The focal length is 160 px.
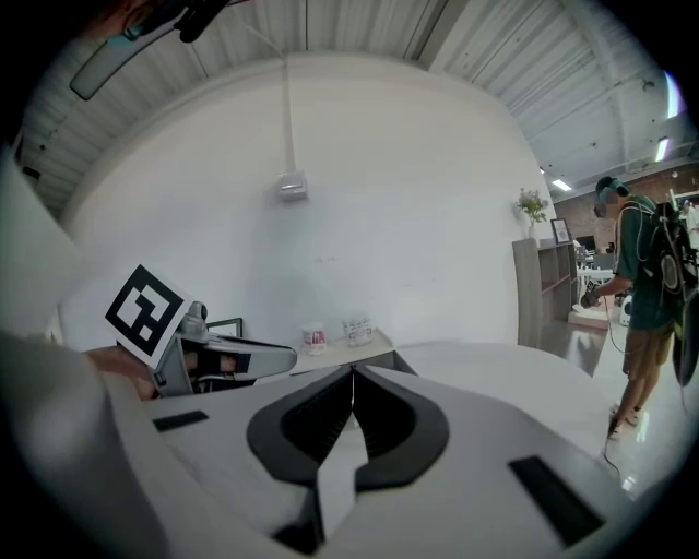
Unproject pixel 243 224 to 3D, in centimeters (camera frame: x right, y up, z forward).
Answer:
(-36.0, 18.8, 47.6)

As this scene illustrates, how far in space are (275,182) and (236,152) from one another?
24.8 centimetres

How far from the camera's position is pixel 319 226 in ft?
1.671

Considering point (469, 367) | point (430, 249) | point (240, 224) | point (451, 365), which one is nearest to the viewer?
point (469, 367)

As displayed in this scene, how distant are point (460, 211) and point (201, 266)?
3.310 feet

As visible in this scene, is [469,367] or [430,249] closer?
[469,367]

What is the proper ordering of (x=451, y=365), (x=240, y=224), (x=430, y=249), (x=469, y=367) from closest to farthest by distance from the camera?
1. (x=469, y=367)
2. (x=451, y=365)
3. (x=240, y=224)
4. (x=430, y=249)

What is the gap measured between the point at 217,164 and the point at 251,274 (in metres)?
0.478

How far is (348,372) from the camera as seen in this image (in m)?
0.095

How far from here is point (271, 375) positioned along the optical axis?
5.99 inches

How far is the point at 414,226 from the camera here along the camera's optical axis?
55.3cm

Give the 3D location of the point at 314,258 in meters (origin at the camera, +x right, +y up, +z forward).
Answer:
(-0.117, 0.070, 0.507)

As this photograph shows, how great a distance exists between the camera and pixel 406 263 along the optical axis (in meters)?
0.549

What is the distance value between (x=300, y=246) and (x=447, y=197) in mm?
599

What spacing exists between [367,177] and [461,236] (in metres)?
0.433

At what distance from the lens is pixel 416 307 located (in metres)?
0.554

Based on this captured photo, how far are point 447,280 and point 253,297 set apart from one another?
2.234ft

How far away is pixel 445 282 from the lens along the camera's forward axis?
0.571 meters

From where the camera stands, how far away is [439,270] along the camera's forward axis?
56.7 centimetres

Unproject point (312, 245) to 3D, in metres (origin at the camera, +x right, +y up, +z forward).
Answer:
(-0.121, 0.112, 0.507)

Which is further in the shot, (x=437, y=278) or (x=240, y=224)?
(x=437, y=278)

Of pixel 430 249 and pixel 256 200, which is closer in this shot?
pixel 256 200

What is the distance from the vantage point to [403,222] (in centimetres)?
54.8
